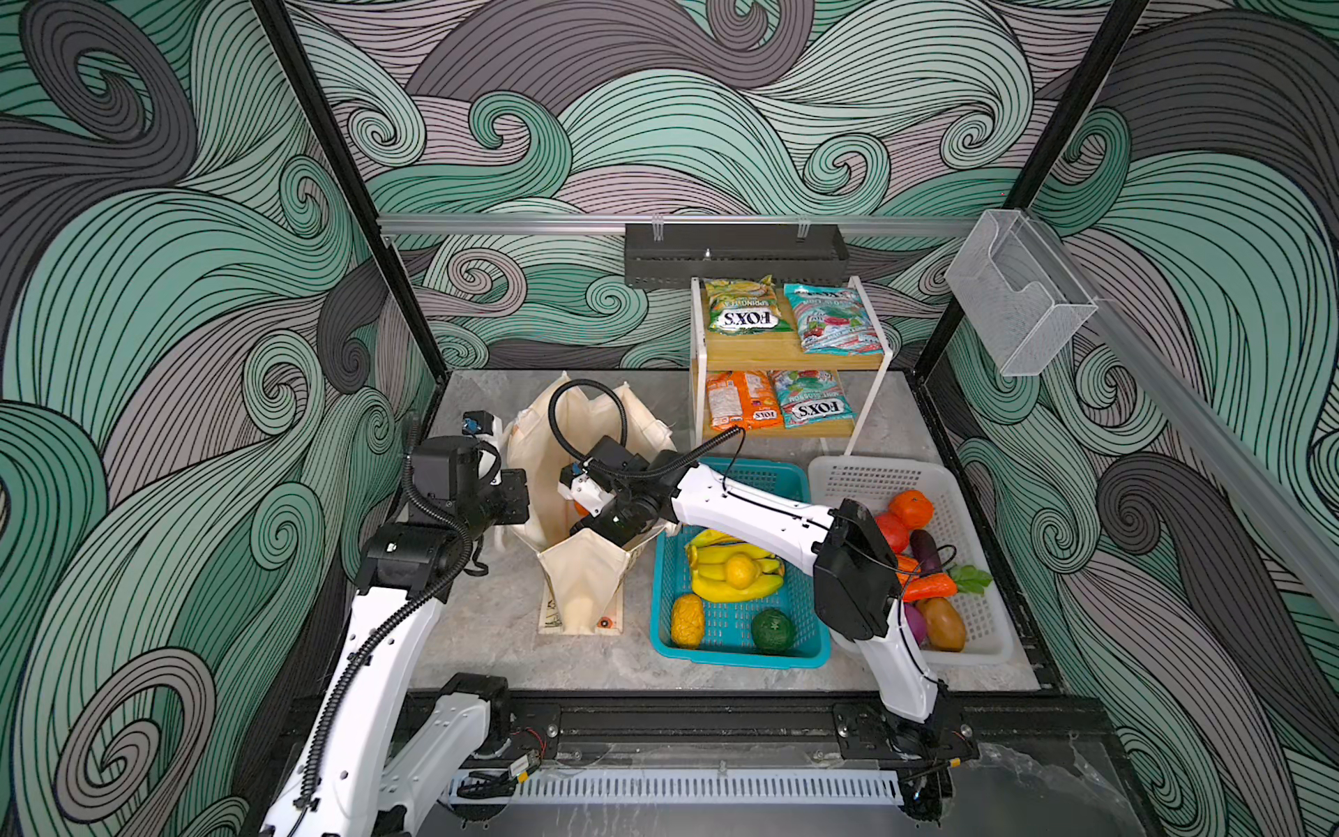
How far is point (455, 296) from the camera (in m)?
1.12
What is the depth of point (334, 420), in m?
0.89
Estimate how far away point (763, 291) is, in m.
0.84
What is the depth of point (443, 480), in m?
0.51
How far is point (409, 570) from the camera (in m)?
0.46
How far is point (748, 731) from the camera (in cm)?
76.2
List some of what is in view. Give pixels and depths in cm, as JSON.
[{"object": "brown potato", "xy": [945, 626], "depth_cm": 79.8}, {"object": "white slotted cable duct", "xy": [494, 787], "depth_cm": 73.3}, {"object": "white wooden two-tier shelf", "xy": [805, 358], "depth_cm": 78.5}, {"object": "yellow green Fox's candy bag", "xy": [732, 306], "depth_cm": 81.7}, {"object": "green avocado", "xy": [773, 631], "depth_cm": 79.2}, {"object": "teal red candy bag", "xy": [835, 321], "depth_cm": 79.0}]
